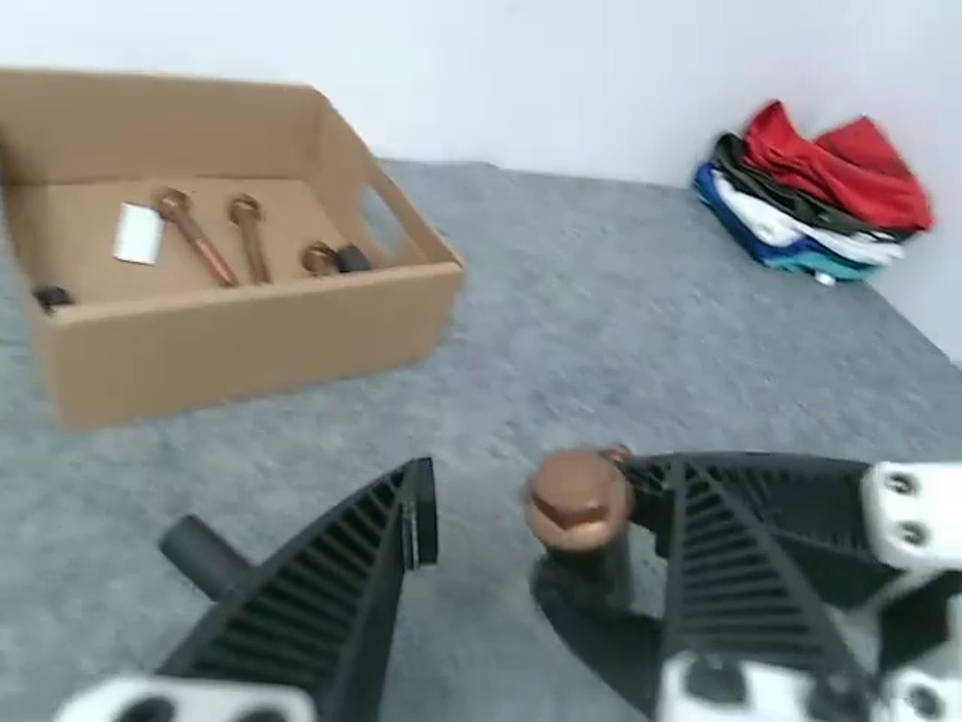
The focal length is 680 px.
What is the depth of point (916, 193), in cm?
65.1
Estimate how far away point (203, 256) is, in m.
0.377
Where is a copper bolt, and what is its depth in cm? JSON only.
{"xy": [576, 497], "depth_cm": 12.5}
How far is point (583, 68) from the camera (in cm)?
57.0
